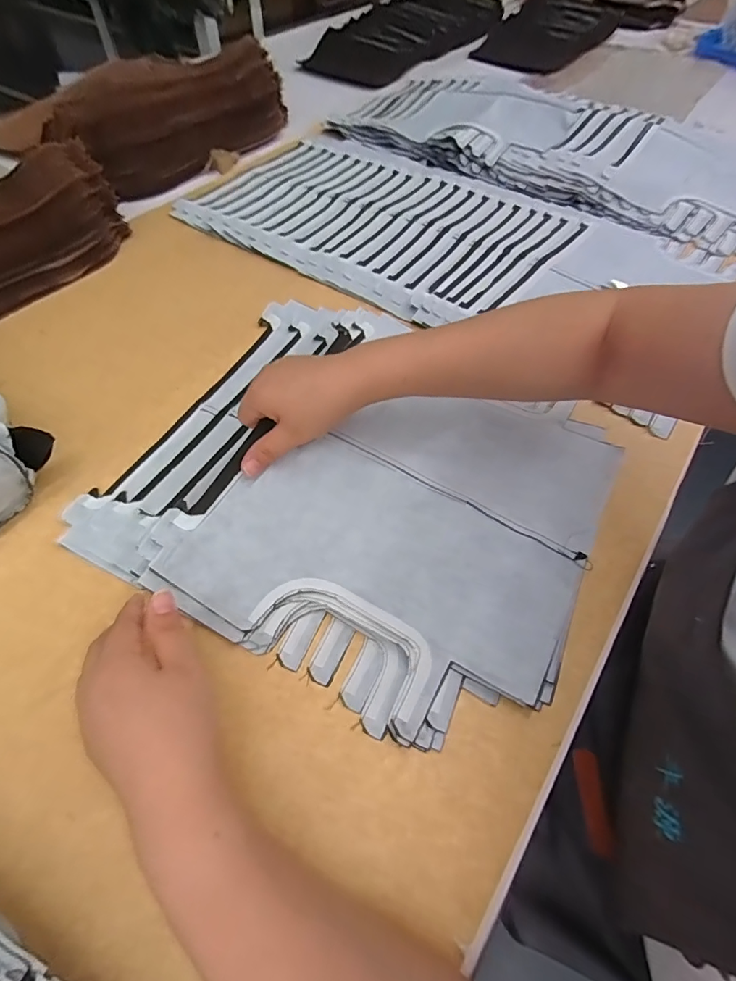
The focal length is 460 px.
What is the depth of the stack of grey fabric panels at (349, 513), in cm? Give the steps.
Opposite edges: (149, 451), (552, 701)
True size ≈ 42.4 cm
Size in the image = √((552 − 149)² + (701 − 451)²) = 474 px
Distance = focal length × true size ÷ size in the image = 460 × 42.4 ÷ 474 = 41.1 cm
